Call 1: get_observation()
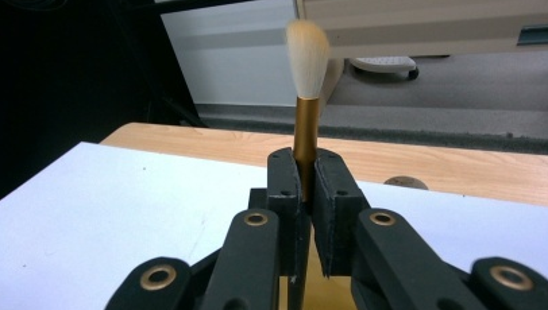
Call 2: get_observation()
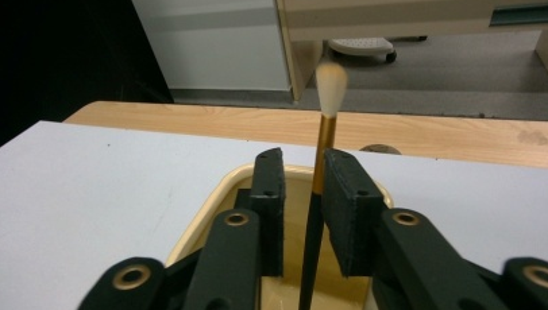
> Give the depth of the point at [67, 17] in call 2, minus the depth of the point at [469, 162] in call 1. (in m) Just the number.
0.924
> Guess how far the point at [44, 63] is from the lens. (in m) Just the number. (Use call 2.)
1.212
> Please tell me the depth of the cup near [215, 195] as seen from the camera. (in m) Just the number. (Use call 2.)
0.139
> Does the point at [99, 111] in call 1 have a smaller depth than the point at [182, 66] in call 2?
yes
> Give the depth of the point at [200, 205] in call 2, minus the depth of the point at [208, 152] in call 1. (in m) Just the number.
-0.168
